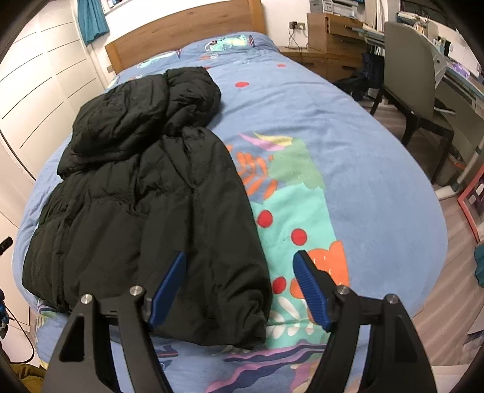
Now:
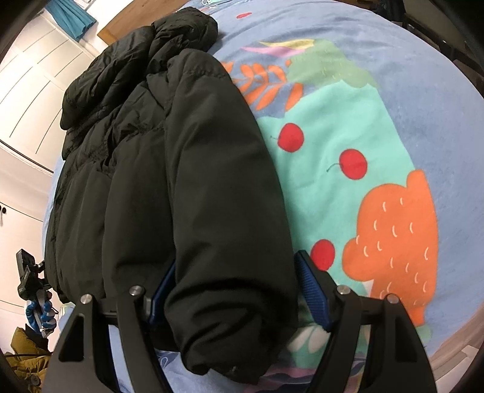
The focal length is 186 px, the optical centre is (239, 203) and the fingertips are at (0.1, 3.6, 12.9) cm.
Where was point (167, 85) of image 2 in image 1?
[186, 156]
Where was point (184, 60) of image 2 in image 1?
[213, 147]
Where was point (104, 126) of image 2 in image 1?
[128, 173]
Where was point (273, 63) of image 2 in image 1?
[260, 154]
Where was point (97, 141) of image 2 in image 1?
[124, 187]
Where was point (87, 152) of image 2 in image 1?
[110, 190]
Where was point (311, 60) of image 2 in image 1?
[286, 160]
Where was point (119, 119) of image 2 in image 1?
[143, 174]
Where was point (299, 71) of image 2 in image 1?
[277, 168]
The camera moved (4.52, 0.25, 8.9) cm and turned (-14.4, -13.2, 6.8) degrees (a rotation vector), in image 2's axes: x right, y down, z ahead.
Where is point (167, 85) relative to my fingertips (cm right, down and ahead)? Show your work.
Match in image 1: (186, 156)
Lens distortion: too large to triangulate
Estimated depth ≈ 15.8 cm
Right of the camera ≈ -7.7 cm
Down from the camera ≈ -12.6 cm
Offset = (right, down, depth) - fingertips = (-7.7, -12.6, 15.8) - (0.1, 3.6, 12.9) = (-7.8, -16.2, 2.9) cm
Would closing now pinch that exact spot? no
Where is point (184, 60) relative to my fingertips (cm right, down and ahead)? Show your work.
Match in image 1: (213, 147)
Lens distortion: too large to triangulate
Estimated depth ≈ 13.6 cm
Right of the camera ≈ -5.4 cm
Down from the camera ≈ -13.9 cm
Offset = (right, down, depth) - fingertips = (-5.4, -13.9, 13.6) - (0.1, 3.6, 12.9) = (-5.5, -17.5, 0.7) cm
Would closing now pinch that exact spot? no
